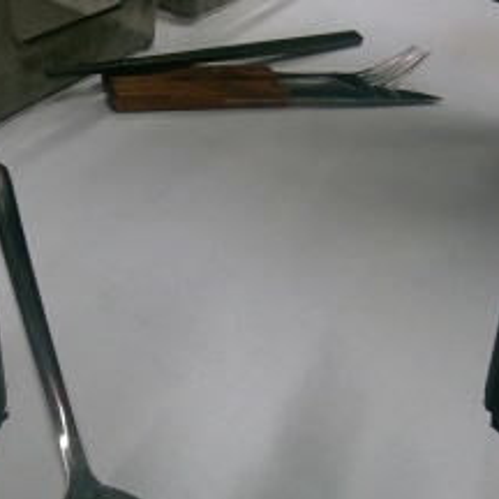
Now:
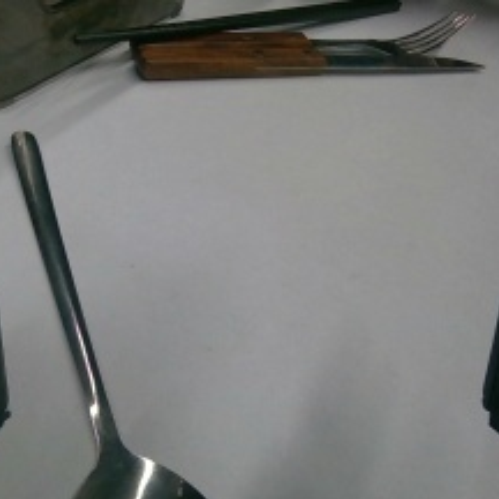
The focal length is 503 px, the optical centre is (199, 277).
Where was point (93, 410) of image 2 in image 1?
[63, 440]
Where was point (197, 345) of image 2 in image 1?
[166, 372]
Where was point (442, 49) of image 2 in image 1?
[402, 82]
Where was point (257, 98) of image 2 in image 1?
[226, 129]
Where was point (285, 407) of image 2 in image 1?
[252, 432]
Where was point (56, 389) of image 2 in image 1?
[26, 419]
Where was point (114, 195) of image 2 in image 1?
[85, 225]
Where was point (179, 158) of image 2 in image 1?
[149, 188]
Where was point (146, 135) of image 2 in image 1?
[117, 165]
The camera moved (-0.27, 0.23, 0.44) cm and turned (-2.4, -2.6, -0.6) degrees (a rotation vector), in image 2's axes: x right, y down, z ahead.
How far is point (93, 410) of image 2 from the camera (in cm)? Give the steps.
Match in image 1: (63, 440)
Lens distortion: small
Corrected for the turn = (63, 440) rotated by (2.4, 2.6, 0.6) degrees = (87, 414)
Parallax in x = 87 - 93 = -6 px, too small to triangulate
Depth ≈ 13.5 cm
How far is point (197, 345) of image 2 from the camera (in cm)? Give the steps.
Match in image 1: (166, 372)
Lens distortion: small
Corrected for the turn = (166, 372) rotated by (2.4, 2.6, 0.6) degrees = (188, 350)
Parallax in x = 188 - 197 = -9 px, too small to triangulate
Depth ≈ 15.2 cm
